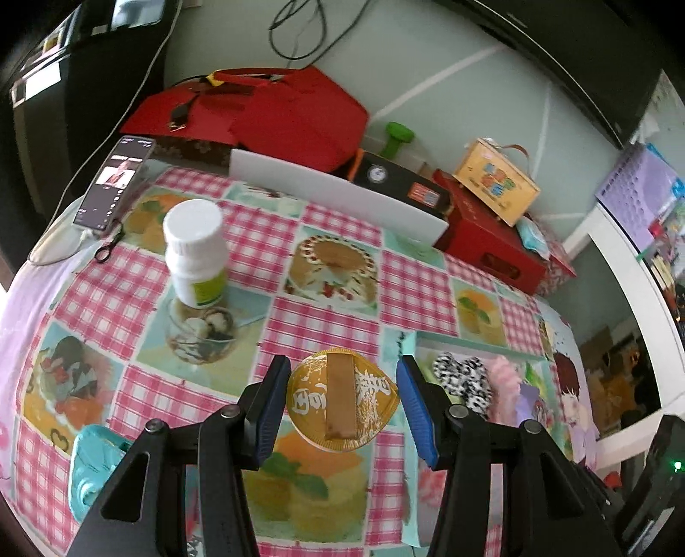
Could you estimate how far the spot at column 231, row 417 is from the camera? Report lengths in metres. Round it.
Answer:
0.07 metres
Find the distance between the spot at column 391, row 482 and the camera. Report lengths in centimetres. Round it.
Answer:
20 centimetres
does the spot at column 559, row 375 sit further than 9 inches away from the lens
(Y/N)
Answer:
Y
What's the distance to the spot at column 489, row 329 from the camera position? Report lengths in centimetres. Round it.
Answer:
37 centimetres
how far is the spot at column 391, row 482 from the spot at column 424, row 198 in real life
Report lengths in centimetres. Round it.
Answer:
43 centimetres
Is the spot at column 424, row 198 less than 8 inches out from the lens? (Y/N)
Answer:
N
